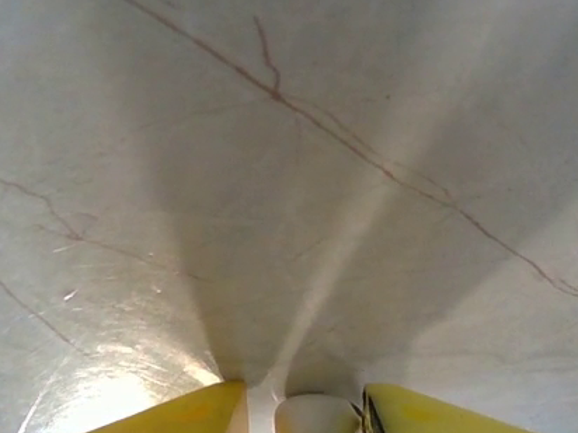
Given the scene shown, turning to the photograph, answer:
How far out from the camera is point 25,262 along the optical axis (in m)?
0.066

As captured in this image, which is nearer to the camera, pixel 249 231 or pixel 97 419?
pixel 249 231

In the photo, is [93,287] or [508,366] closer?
[93,287]

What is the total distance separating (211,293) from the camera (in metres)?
0.074

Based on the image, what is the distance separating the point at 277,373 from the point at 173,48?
0.195 feet

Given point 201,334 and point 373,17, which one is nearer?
point 373,17

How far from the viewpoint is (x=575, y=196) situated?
0.068m

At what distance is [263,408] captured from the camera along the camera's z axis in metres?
0.100

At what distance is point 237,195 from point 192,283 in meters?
0.017

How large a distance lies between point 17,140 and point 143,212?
0.015 meters

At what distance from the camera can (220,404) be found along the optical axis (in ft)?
0.266

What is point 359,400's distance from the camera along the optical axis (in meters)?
0.101

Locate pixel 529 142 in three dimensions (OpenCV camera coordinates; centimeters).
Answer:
(2.7, -0.8, 6.1)

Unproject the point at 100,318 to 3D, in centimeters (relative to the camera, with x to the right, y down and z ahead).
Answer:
(-2.6, 1.4, 7.6)

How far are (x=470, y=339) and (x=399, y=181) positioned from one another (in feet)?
0.132

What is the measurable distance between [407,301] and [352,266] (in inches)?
0.50

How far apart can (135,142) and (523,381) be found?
0.086m

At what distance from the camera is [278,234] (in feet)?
0.221

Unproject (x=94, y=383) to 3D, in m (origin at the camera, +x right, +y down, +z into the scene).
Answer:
(-0.031, 0.026, 0.087)

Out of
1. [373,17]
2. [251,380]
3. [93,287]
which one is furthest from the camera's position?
[251,380]

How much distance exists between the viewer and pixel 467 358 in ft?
0.310

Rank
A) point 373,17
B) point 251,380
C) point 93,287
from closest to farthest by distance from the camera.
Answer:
point 373,17
point 93,287
point 251,380

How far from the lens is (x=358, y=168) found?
61 mm
